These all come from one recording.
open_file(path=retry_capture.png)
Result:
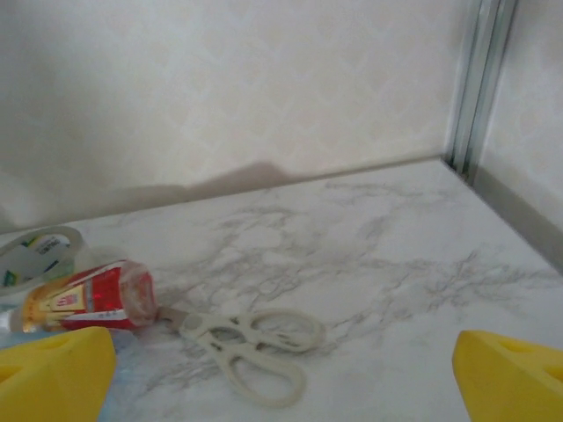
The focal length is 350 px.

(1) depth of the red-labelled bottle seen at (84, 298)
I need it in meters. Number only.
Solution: 0.281
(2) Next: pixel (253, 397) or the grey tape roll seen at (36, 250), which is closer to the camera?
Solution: pixel (253, 397)
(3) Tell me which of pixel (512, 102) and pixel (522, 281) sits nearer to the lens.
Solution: pixel (522, 281)
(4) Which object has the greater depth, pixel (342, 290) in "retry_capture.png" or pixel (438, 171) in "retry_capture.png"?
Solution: pixel (438, 171) in "retry_capture.png"
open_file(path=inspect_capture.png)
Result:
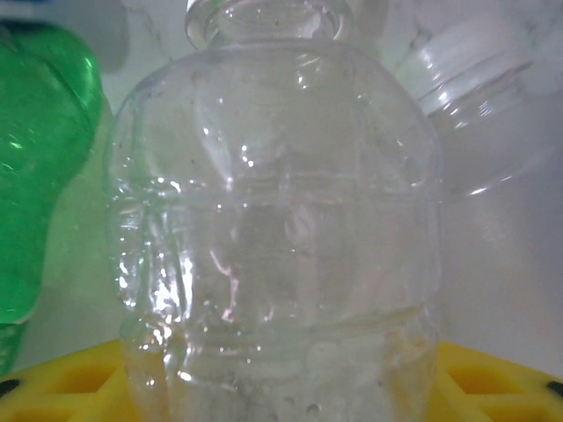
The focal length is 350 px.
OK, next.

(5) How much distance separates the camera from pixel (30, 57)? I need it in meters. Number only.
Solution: 0.075
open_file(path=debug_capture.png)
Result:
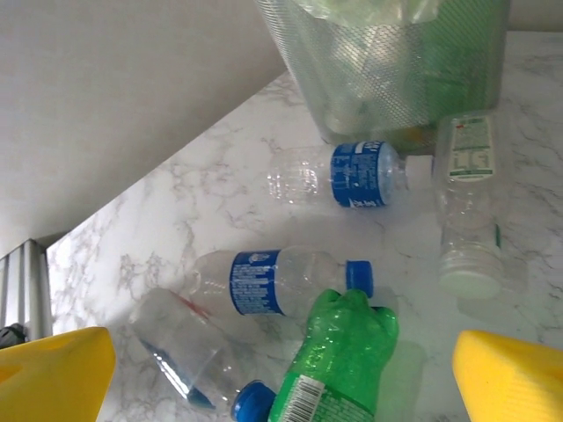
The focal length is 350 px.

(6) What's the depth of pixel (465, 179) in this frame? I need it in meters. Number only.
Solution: 0.257
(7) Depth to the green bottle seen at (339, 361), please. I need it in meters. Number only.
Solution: 0.210
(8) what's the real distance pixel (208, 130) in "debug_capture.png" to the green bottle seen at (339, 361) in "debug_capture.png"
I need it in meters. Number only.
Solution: 0.499
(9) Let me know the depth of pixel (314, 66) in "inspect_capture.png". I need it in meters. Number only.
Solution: 0.117
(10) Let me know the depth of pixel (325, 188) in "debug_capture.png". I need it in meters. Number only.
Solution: 0.339
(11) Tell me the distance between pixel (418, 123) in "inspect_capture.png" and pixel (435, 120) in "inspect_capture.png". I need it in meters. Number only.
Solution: 0.008
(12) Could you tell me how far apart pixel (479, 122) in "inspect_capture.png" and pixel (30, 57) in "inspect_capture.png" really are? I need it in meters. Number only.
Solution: 0.143
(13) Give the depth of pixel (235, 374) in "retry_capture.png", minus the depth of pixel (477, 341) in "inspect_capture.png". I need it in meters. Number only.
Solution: 0.146
